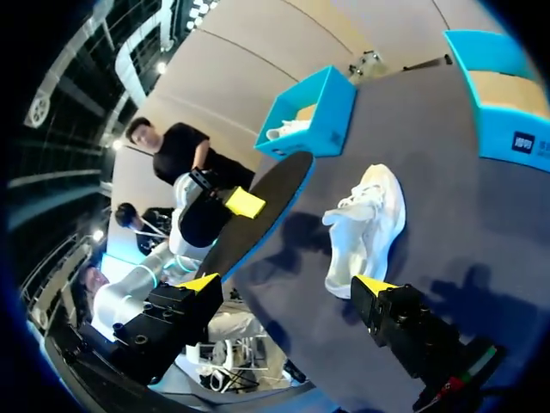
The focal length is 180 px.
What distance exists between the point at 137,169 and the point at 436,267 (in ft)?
6.44

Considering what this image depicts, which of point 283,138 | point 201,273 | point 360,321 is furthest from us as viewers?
point 283,138

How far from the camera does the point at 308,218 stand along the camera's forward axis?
1.818ft

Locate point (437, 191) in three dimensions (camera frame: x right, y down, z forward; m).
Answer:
(0.302, -0.040, 0.268)

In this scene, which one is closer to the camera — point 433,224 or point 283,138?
point 433,224

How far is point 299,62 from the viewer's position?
1.53m

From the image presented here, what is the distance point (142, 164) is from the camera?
1208 millimetres

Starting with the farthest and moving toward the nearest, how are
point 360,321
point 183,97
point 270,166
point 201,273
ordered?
point 183,97, point 270,166, point 360,321, point 201,273

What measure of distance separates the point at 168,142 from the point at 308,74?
1.69 meters

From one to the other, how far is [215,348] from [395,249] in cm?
199.5

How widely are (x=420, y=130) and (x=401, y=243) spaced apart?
0.905 feet

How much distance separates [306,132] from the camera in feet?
1.50

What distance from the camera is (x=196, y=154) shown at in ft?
3.67

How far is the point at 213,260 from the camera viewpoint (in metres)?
0.19

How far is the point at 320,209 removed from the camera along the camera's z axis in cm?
52.5

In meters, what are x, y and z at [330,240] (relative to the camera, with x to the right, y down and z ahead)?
(0.114, 0.076, 0.464)

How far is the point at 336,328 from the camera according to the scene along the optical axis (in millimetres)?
357

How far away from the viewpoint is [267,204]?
0.601ft

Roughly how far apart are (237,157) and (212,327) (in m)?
1.52

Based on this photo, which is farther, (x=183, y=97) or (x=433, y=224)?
(x=183, y=97)

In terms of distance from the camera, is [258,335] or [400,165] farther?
[258,335]

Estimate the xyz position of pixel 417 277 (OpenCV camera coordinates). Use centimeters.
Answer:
(24.6, 12.5, 26.1)

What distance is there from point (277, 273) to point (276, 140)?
1.480 ft
